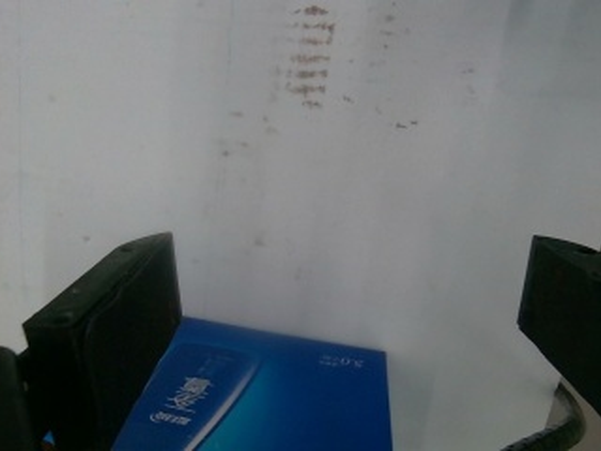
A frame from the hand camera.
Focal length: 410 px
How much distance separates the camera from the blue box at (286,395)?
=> The depth is 0.262 m.
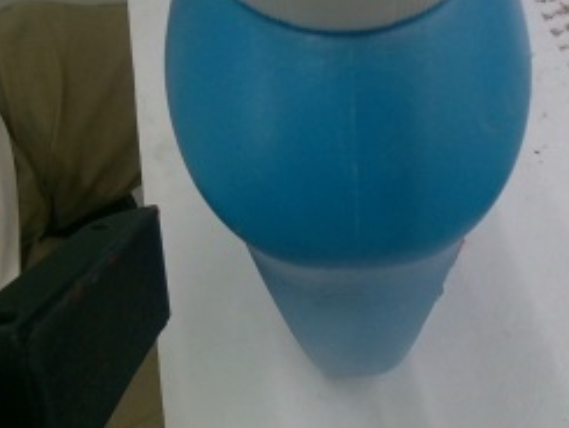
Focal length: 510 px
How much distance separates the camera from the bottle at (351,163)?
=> The depth is 0.058 m.
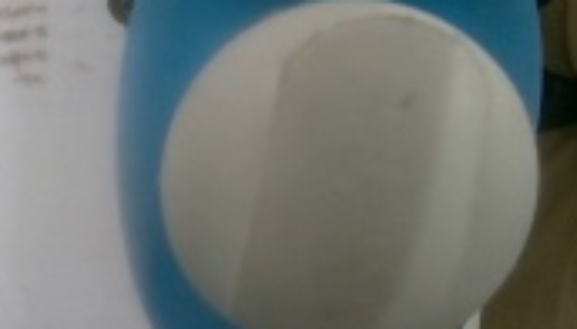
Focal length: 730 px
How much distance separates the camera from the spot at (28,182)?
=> The depth is 0.354 m.
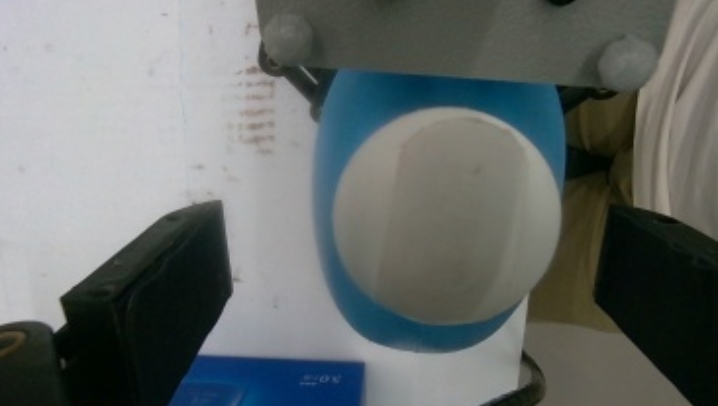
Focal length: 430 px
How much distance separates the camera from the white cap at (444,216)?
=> The depth is 0.074 m.
